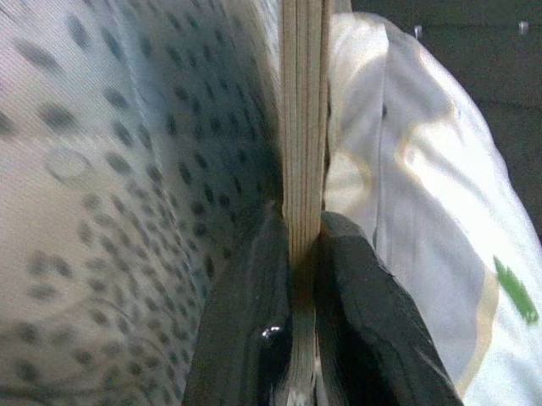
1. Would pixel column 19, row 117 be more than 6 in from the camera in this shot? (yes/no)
no
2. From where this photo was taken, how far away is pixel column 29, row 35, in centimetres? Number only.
7.5
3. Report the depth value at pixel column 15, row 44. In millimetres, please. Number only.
73
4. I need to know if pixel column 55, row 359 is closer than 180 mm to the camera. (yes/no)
yes
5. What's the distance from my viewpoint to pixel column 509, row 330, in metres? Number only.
0.208
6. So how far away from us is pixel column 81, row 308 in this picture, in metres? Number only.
0.083
